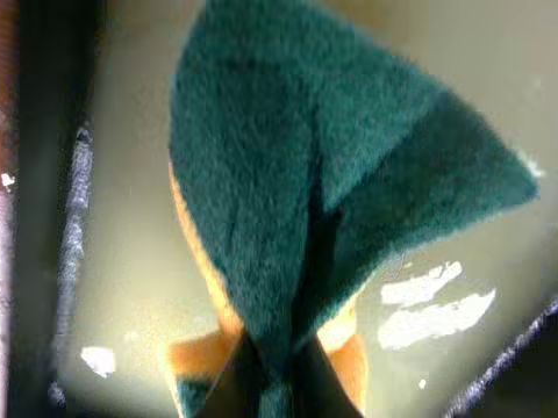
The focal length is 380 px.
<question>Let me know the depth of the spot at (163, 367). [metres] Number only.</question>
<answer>0.19</answer>
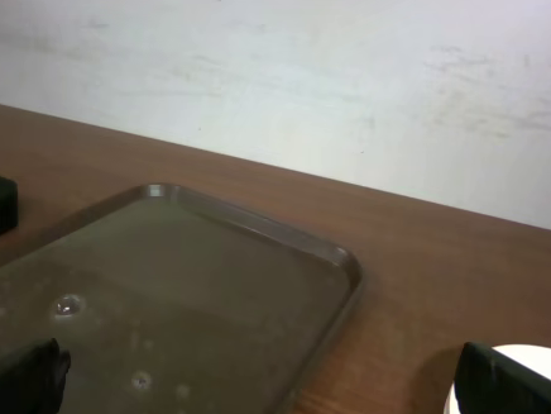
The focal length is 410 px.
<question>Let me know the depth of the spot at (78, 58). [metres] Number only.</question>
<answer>0.70</answer>
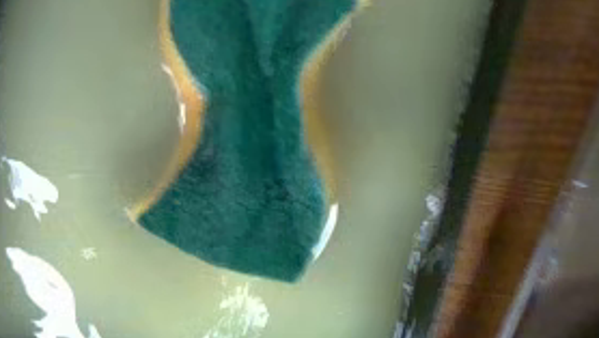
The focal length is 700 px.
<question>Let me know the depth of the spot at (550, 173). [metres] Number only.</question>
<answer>0.30</answer>
